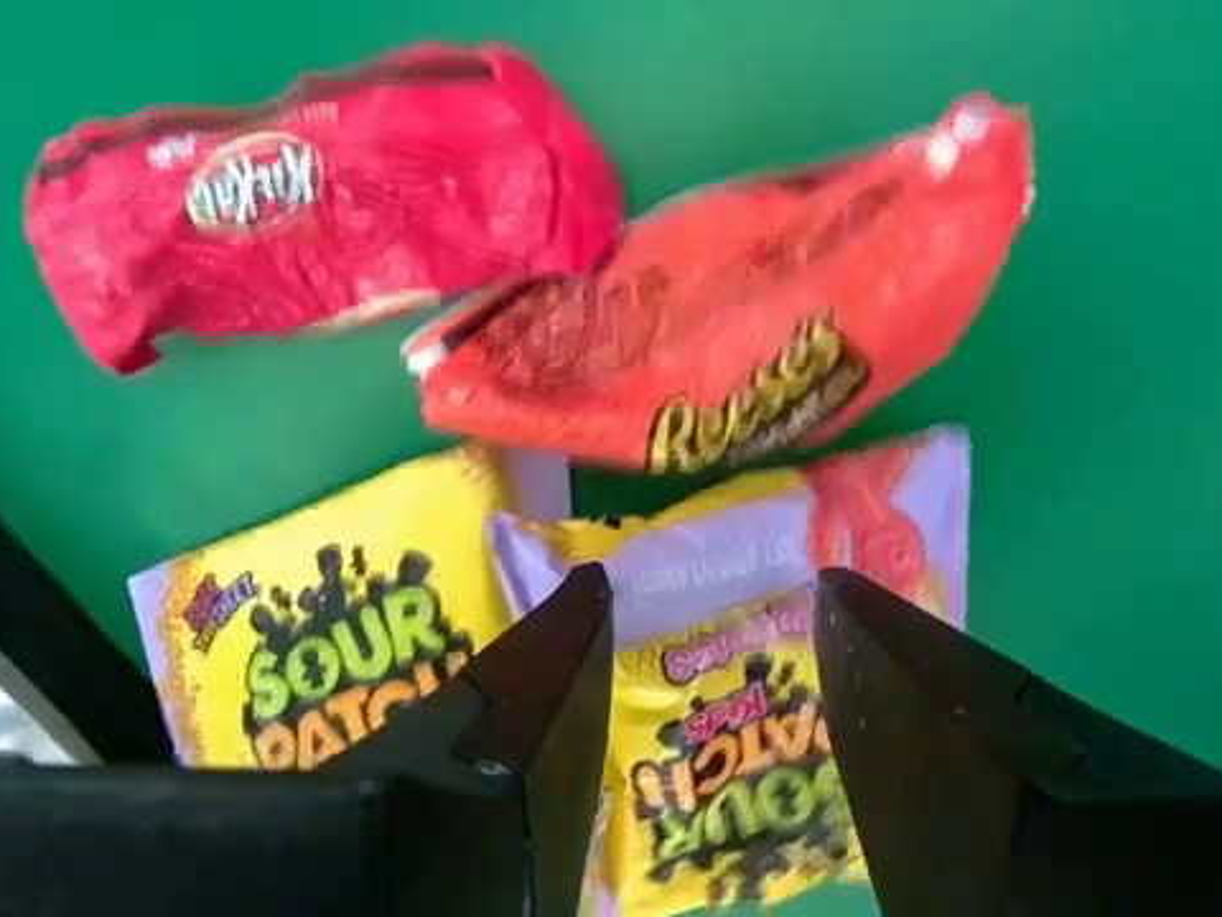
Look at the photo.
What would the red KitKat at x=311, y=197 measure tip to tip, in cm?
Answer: It comes to about 7.9 cm.
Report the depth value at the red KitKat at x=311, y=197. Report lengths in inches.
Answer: The camera is 4.2 in from the red KitKat at x=311, y=197.
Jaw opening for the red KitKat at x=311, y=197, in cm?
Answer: Approximately 3.1 cm.
